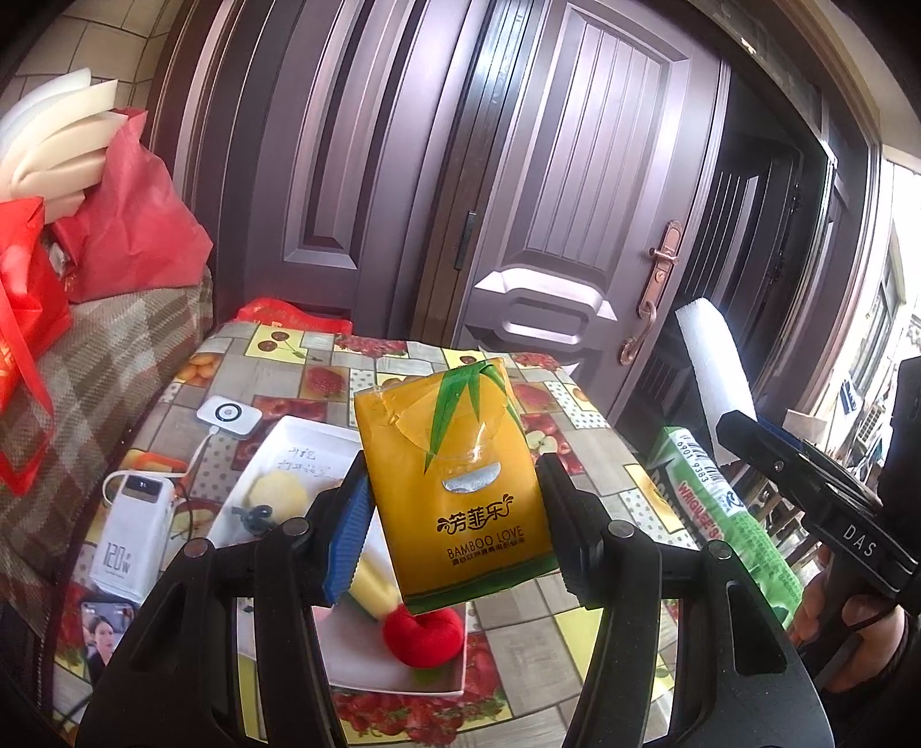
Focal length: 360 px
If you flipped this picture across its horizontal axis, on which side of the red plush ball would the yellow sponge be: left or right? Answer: left
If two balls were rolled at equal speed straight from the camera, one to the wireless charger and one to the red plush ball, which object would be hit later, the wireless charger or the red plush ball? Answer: the wireless charger
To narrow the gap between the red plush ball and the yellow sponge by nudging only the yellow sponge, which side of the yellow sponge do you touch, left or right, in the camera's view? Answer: left
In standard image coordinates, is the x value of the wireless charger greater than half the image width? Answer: no
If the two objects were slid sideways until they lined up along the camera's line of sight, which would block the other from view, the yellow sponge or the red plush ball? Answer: the red plush ball
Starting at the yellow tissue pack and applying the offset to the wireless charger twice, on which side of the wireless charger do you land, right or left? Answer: left
